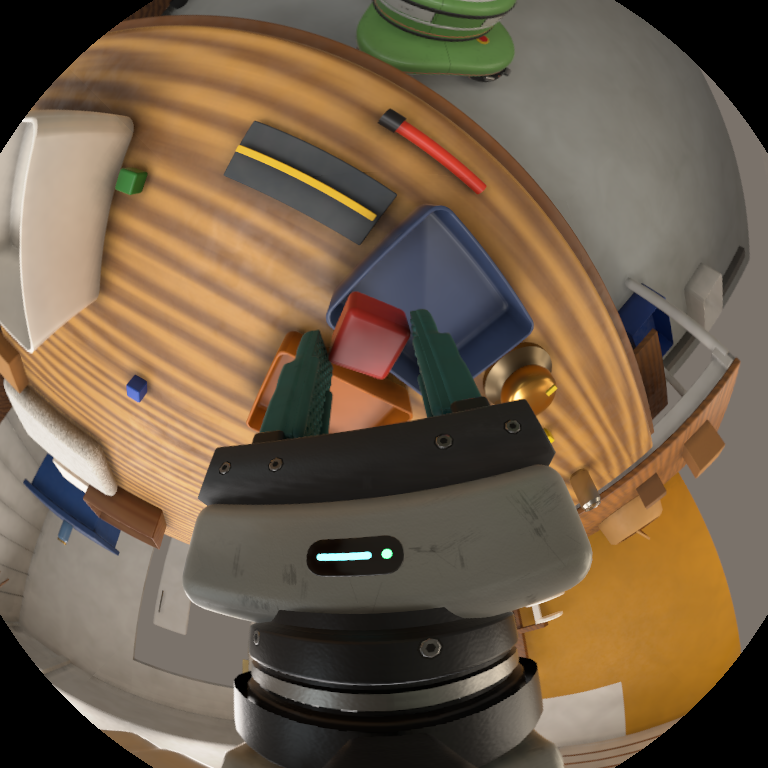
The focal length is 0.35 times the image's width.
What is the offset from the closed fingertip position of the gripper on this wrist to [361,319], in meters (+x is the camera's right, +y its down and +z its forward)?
(-0.003, -0.007, -0.022)

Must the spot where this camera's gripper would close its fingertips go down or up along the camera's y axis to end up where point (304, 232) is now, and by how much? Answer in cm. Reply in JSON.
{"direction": "up", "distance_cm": 14.3}

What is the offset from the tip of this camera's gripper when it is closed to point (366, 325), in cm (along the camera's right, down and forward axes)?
(0.0, -0.5, -2.0)

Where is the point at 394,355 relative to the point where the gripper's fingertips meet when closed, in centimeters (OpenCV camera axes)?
(1.4, 0.9, -0.7)

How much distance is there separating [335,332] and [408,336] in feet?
0.136

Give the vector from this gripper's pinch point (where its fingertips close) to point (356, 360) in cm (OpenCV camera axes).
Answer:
(-0.6, 1.2, -0.7)

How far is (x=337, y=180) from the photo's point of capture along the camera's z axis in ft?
0.703

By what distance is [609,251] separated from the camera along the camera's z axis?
100.9 centimetres

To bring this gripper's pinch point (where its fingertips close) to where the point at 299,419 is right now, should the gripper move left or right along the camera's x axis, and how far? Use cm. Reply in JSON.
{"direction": "left", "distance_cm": 2.2}

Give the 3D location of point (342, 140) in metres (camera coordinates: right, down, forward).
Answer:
(-0.042, -0.248, 0.194)

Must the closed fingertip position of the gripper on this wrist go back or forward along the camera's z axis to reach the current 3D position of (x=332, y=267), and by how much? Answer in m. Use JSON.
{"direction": "forward", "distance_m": 0.135}

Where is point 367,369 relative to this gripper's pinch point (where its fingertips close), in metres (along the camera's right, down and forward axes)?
(-0.001, 0.016, -0.002)

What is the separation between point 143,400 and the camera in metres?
0.392

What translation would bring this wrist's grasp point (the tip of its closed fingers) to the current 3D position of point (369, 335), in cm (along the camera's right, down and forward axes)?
(0.1, 0.0, -1.6)

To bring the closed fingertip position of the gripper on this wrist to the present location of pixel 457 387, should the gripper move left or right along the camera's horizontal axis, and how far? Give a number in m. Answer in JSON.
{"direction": "right", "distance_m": 0.033}

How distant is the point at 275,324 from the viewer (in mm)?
327

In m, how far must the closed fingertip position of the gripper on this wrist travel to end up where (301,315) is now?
0.205

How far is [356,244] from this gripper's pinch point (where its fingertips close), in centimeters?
17.9

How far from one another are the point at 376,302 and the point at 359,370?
3.9 centimetres

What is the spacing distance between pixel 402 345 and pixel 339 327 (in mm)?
34
